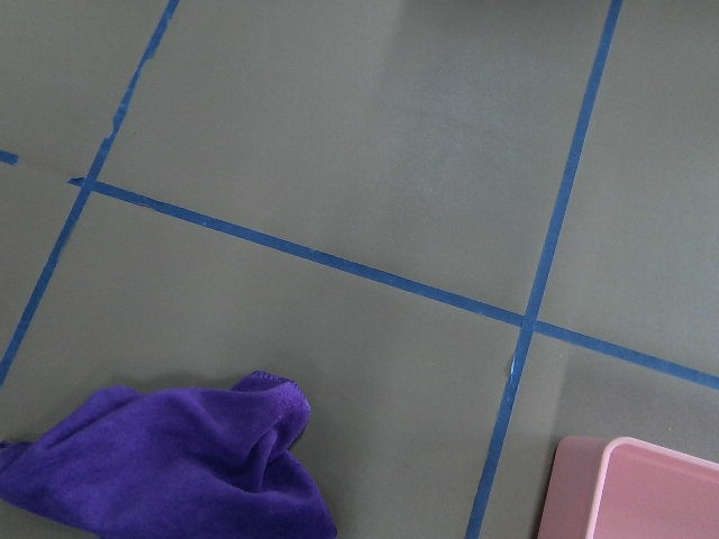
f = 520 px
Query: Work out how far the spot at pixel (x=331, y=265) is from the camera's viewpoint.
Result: about 0.440 metres
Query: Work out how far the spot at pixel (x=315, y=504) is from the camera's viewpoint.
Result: about 0.384 metres
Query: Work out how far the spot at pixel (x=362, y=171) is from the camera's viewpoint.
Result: about 0.457 metres
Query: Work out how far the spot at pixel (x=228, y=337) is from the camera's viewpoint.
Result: about 0.431 metres
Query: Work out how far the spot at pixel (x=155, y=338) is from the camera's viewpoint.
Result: about 0.432 metres
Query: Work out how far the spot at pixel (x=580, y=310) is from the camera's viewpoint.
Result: about 0.429 metres
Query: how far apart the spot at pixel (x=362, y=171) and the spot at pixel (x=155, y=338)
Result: about 0.226 metres
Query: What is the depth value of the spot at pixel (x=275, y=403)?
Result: about 0.392 metres
